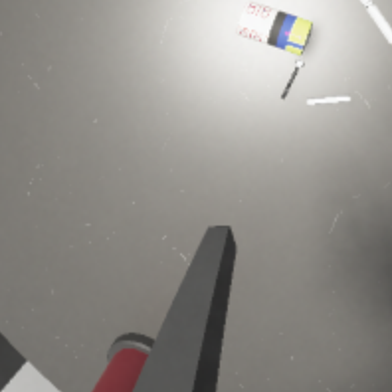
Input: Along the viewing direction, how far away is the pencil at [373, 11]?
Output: Approximately 34.5 centimetres.
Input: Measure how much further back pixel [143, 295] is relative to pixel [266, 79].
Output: Approximately 12.5 centimetres.
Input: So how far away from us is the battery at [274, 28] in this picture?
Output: Approximately 35.5 centimetres.
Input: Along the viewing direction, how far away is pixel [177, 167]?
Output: Approximately 45.9 centimetres.
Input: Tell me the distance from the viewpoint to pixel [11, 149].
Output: Approximately 52.1 centimetres.
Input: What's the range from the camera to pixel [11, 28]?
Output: Approximately 47.2 centimetres.
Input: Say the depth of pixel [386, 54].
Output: Approximately 36.1 centimetres.
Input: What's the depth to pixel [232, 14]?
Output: Approximately 39.3 centimetres.
